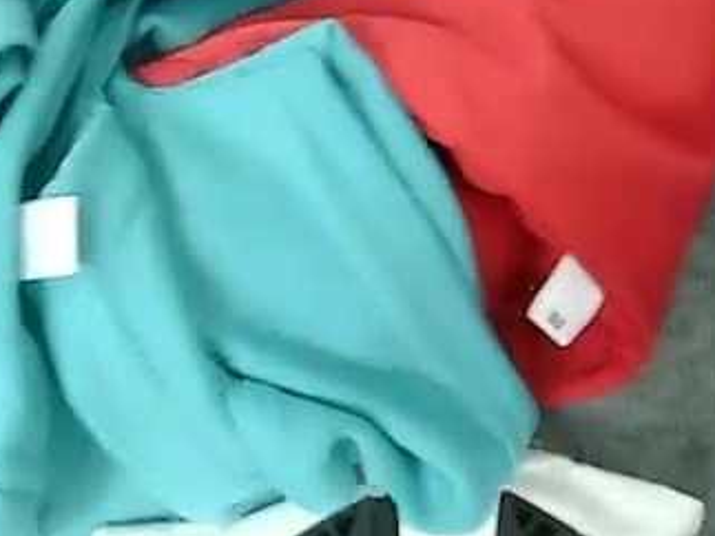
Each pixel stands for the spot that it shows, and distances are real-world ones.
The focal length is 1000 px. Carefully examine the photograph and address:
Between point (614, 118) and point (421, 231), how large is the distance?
0.128ft

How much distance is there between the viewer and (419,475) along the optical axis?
18.3cm

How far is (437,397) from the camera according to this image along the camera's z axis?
17.9cm

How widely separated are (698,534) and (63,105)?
0.165 m

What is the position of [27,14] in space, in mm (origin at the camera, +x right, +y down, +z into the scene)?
(-53, -41, 175)

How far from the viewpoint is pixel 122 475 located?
18.2cm

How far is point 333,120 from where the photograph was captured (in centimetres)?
16.9

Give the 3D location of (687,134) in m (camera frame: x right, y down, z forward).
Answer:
(0.060, -0.024, 0.181)

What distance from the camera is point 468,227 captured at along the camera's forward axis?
0.177 meters

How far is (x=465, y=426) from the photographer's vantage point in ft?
0.596

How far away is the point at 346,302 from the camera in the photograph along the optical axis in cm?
17.3

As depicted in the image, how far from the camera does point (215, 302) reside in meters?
0.170

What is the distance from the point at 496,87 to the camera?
0.556ft

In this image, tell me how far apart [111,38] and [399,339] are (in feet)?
0.236

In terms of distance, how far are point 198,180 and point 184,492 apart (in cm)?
5.4

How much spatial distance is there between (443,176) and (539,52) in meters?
0.026

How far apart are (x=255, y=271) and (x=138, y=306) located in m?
0.020

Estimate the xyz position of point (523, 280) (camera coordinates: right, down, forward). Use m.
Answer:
(0.031, 0.002, 0.190)
